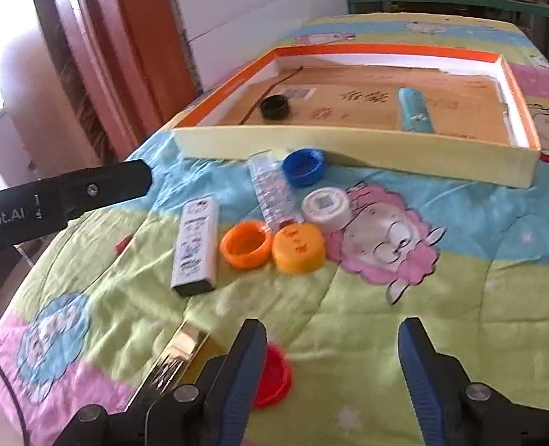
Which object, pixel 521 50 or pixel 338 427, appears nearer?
pixel 338 427

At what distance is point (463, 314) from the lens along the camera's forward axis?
144 mm

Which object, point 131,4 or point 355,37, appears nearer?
point 131,4

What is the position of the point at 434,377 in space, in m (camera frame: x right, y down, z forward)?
(0.040, 0.040, 0.075)

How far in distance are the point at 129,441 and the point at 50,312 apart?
0.207 meters

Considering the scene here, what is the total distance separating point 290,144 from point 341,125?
0.215ft

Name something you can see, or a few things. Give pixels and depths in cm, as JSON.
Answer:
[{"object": "cartoon-printed quilt", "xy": [532, 294], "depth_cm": 13.8}, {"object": "white printed rectangular case", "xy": [195, 244], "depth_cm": 21.4}, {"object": "black cap", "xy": [275, 106], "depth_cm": 33.5}, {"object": "red plastic cap", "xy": [273, 376], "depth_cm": 14.6}, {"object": "shallow orange-rimmed cardboard tray", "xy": [355, 153], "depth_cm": 23.7}, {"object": "shiny gold flat box", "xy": [171, 364], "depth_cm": 14.7}]

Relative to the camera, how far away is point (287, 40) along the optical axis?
59.7cm

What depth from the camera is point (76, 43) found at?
37.3 centimetres

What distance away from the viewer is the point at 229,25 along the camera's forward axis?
1.632 feet

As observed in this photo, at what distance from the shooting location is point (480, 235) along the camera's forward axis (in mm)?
174

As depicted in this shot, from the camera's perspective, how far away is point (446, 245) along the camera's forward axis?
0.176 meters

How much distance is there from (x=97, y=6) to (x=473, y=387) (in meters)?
0.491

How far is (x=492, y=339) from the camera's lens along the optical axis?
0.130 m

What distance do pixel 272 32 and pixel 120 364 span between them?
0.656 meters

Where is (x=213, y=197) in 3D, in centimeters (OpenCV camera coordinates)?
(-4.5, -1.8, 24.9)

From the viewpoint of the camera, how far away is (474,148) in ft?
0.629

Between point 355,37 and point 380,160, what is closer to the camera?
point 380,160
